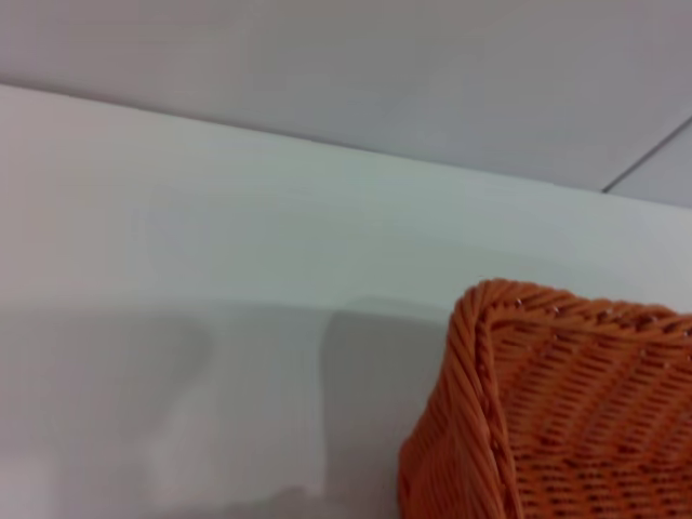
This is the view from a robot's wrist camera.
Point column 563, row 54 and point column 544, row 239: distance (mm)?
Measured point to point, point column 563, row 54 and point column 544, row 239 are 118 mm apart.

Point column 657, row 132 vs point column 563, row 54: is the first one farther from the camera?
Yes

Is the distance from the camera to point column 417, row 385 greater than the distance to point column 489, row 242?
No

